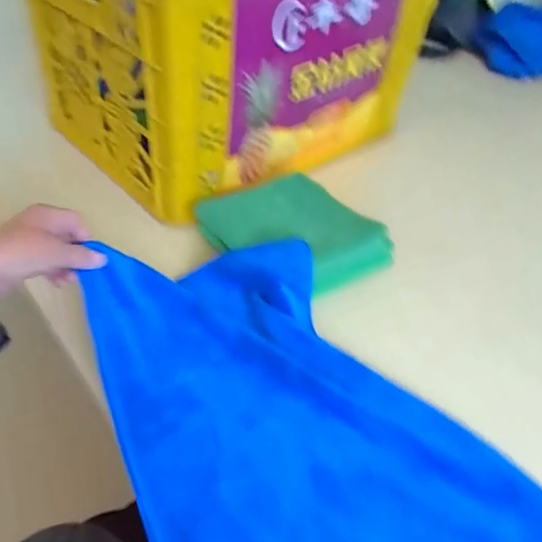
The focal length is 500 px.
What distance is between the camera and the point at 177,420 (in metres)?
0.425

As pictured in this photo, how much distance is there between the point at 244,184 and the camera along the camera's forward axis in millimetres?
655

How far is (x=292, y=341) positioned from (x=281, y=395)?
0.189 ft

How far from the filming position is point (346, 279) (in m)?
0.606

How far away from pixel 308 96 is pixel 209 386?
42.2 cm

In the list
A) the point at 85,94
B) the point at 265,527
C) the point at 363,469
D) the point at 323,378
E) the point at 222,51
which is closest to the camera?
the point at 265,527

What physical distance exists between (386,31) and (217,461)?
62.1cm

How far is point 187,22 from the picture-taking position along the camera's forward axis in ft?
1.583

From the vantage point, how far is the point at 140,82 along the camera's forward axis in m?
0.555

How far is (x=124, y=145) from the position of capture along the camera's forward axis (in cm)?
65.4

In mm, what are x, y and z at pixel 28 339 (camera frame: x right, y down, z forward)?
(-310, 87, 601)

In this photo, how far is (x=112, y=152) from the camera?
685 mm

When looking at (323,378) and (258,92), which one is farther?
(258,92)

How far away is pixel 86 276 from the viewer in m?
0.447

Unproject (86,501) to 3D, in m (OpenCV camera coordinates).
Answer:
(-0.255, 0.318, 0.655)

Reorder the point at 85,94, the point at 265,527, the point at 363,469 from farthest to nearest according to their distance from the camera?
1. the point at 85,94
2. the point at 363,469
3. the point at 265,527

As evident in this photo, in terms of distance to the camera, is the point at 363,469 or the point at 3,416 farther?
the point at 3,416

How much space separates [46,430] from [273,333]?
1.226ft

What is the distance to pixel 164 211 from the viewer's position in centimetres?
63.4

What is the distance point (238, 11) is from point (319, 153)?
0.266 metres

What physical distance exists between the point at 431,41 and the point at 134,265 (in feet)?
3.680

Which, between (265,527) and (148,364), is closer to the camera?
(265,527)

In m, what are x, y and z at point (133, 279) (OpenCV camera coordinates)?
(-0.137, 0.008, 0.482)
